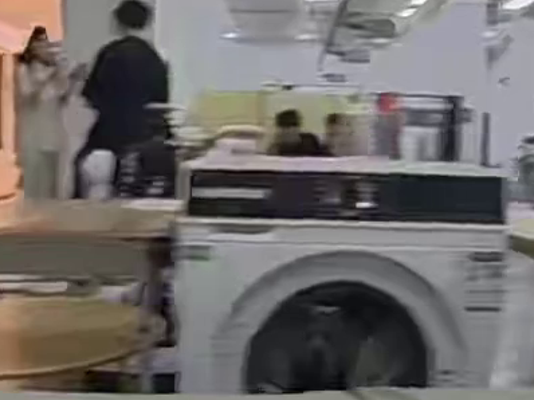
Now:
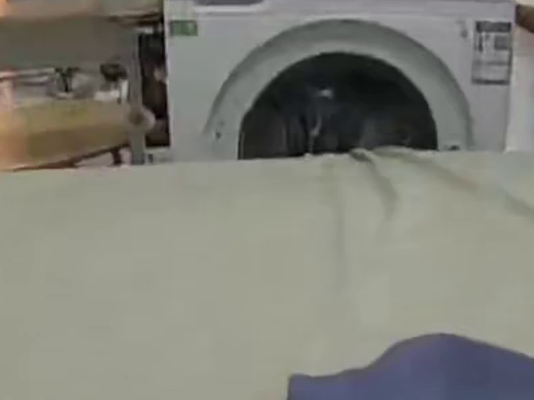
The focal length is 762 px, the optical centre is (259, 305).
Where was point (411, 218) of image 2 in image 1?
out of view
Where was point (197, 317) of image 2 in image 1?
out of view
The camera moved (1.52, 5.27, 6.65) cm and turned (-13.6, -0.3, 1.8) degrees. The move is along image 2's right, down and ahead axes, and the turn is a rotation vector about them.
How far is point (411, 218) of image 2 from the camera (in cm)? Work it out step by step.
In image 1: out of view, so can't triangulate
Depth ~ 66.4 cm
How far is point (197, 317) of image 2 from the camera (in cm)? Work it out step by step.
In image 1: out of view, so can't triangulate
Depth ~ 50.6 cm
